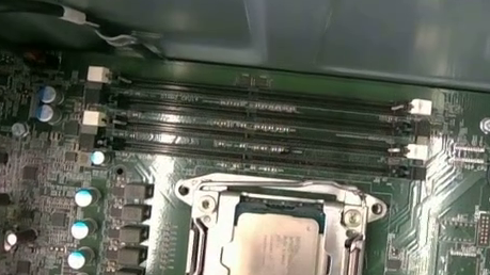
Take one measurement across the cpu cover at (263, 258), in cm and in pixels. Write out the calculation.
Actual size ≈ 8.2 cm
Endpoints: (188, 252), (362, 268)
Size in pixels = √((362 − 188)² + (268 − 252)²) = 175 px
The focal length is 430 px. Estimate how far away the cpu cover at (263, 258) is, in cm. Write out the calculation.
Depth = focal length × actual size ÷ size in pixels = 430 × 8.2 ÷ 175 = 20.1 cm
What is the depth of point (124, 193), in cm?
19.7
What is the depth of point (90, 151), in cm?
20.0
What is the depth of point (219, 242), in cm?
19.8
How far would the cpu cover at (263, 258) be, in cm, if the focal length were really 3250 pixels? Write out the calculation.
Depth = focal length × actual size ÷ size in pixels = 3250 × 8.2 ÷ 175 = 152.3 cm
